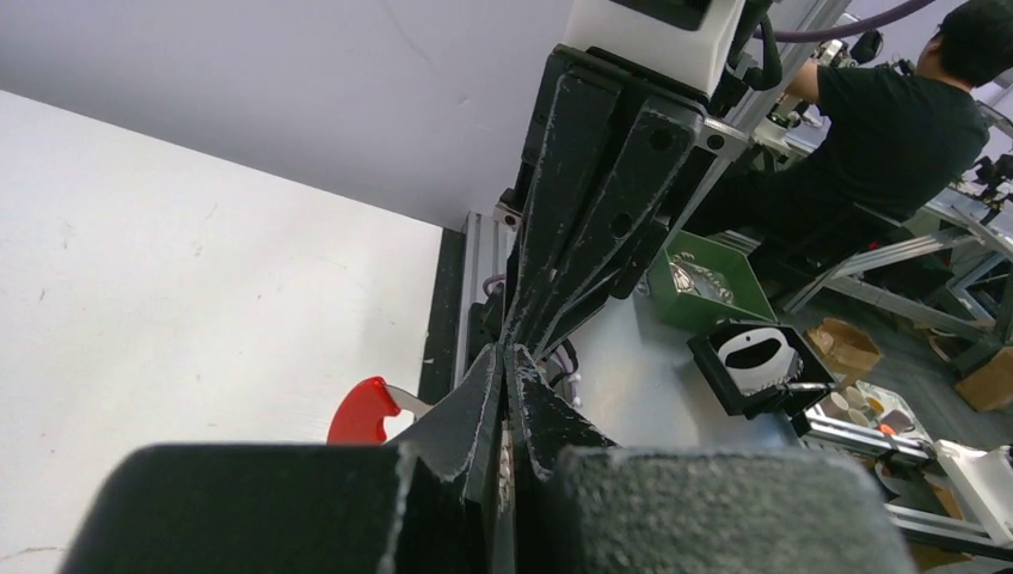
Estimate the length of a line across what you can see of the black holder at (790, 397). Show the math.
Real size ~ 19.3 cm
Edges: (722, 321), (807, 429)
Size in the image = sqrt((807 - 722)**2 + (429 - 321)**2) = 137 px
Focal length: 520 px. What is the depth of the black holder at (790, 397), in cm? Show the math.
Depth = focal length * real size / size in the image = 520 * 19.3 / 137 = 73.3 cm
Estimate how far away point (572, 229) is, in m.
0.20
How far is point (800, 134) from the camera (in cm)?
194.2
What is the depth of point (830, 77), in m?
1.49
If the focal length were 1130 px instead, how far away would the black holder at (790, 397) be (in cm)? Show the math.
Depth = focal length * real size / size in the image = 1130 * 19.3 / 137 = 159.2 cm
